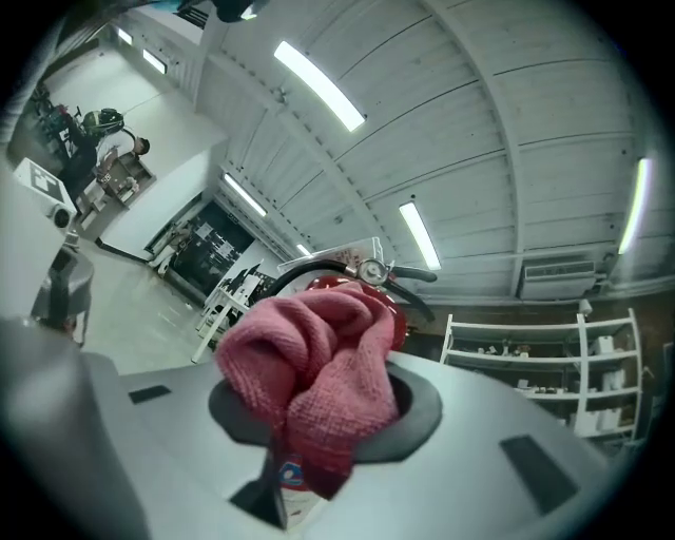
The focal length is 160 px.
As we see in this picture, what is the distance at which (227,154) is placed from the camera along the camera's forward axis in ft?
9.111

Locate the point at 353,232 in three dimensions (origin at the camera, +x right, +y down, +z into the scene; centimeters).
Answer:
(38.2, -73.4, 321.6)

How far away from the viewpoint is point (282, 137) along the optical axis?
210.8 centimetres

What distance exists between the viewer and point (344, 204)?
2.745 meters

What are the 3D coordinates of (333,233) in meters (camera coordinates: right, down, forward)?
(-0.033, -0.781, 3.541)

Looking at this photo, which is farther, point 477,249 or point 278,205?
point 278,205

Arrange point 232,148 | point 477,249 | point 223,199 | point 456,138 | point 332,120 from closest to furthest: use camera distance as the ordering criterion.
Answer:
point 456,138 → point 332,120 → point 477,249 → point 232,148 → point 223,199

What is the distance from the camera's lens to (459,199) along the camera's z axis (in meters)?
1.729

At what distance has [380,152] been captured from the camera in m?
1.771

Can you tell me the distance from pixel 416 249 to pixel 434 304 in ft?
4.645

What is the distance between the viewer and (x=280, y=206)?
142.11 inches

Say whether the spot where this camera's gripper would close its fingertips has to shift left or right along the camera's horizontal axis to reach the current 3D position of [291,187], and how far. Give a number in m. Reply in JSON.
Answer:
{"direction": "left", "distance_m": 0.869}

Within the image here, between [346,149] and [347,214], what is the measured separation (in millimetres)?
1185

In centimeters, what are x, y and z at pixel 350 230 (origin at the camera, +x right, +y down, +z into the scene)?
(31.6, -77.5, 320.6)

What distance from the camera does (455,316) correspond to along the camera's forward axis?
273.3 centimetres

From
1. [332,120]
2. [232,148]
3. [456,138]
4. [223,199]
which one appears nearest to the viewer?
[456,138]

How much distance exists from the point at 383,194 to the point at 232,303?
7.997 feet

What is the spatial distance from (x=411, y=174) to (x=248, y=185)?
11.613ft

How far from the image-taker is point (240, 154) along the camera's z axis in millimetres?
2701

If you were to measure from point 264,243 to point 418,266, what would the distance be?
171.70 inches

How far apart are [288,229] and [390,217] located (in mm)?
2590

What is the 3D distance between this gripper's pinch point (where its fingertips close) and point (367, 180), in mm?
2542

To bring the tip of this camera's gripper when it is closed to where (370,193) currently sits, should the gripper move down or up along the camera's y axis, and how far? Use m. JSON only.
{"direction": "up", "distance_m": 1.232}

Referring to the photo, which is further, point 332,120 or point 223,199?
point 223,199

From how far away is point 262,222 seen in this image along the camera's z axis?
4280 mm

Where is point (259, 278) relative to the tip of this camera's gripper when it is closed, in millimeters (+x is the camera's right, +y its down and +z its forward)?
(-843, 69, 1594)
